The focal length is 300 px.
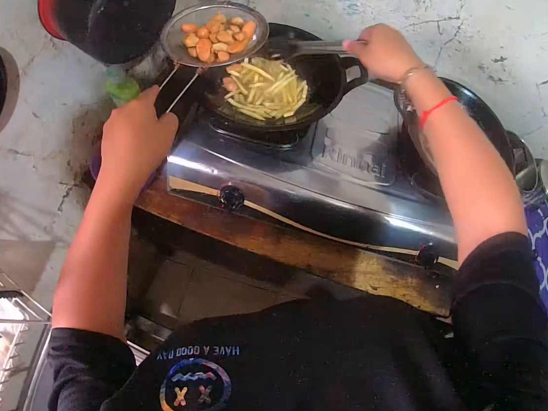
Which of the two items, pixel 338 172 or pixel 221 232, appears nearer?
pixel 338 172

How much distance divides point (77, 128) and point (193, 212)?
0.330 m

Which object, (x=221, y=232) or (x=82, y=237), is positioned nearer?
(x=82, y=237)

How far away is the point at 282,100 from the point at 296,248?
0.952ft

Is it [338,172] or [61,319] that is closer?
[61,319]

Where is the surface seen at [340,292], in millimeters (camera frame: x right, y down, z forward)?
(133, 171, 570)

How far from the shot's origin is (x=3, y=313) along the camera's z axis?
0.976 ft

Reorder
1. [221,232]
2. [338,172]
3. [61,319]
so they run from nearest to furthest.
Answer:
[61,319]
[338,172]
[221,232]

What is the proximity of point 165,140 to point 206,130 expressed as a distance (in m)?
0.257

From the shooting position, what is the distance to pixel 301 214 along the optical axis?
1.857 ft

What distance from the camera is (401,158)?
58.2 cm

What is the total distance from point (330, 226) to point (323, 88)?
26.3 centimetres

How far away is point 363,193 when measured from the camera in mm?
560

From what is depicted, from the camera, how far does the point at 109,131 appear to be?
0.914ft

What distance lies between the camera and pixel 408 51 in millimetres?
326

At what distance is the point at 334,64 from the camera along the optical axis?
536 mm

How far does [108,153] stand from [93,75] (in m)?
0.401

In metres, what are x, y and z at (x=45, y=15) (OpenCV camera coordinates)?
(-0.356, -0.310, 0.307)

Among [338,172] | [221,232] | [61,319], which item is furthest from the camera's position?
[221,232]

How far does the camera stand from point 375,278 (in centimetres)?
61.0

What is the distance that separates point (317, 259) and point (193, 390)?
422 mm

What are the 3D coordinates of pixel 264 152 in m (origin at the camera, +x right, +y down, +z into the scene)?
(-0.017, -0.098, 0.555)

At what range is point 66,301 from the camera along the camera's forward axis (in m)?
0.245
